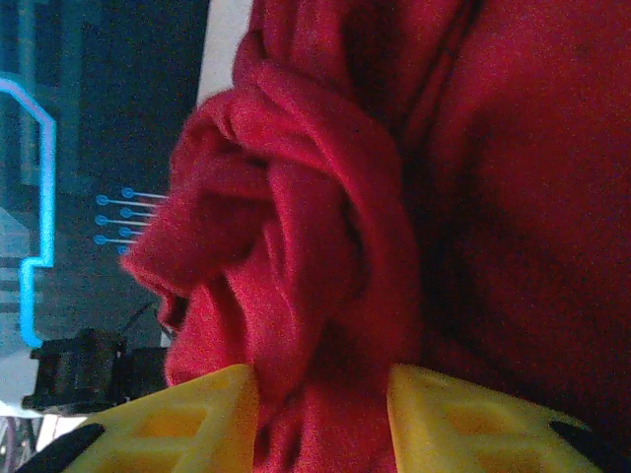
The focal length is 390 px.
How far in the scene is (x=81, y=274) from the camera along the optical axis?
677mm

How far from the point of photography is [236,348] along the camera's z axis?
0.10 metres

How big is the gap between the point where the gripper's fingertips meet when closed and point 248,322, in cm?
2.3

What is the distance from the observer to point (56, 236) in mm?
639

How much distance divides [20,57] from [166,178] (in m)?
0.26

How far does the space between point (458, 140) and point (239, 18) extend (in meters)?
0.37

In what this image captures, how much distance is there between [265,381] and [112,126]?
2.127ft

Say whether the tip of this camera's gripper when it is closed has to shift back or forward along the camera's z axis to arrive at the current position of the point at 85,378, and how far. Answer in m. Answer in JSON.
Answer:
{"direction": "forward", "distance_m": 0.293}

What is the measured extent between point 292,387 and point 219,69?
1.449ft

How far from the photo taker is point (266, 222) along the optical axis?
0.310 feet

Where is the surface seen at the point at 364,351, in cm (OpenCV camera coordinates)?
(1.1, 2.6, 9.2)

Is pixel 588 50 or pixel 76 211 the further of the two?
pixel 76 211

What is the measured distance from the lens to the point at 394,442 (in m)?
0.09

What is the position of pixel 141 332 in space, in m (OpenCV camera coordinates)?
(-0.336, 0.176, 0.735)

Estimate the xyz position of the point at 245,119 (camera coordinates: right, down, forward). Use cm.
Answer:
(-1.9, -3.1, 10.0)

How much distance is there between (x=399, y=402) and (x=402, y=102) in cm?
7.3

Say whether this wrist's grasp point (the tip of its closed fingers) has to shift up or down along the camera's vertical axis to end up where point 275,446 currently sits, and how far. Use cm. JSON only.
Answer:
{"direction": "down", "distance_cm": 2.0}

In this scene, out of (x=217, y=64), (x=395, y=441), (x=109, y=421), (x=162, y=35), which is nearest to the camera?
(x=109, y=421)

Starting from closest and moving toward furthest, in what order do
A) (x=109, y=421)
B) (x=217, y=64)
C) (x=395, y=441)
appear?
(x=109, y=421) < (x=395, y=441) < (x=217, y=64)

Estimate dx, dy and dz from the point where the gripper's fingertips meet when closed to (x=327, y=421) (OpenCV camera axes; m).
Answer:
(0.001, 0.010, 0.001)

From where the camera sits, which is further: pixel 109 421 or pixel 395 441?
pixel 395 441

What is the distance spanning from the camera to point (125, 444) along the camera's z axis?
5.8 centimetres

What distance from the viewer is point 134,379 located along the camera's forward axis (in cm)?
42.4

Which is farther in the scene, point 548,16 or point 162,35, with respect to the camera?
point 162,35

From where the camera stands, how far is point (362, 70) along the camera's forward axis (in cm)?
10.5

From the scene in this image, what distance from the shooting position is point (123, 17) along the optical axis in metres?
0.57

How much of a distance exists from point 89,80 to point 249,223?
2.072 feet
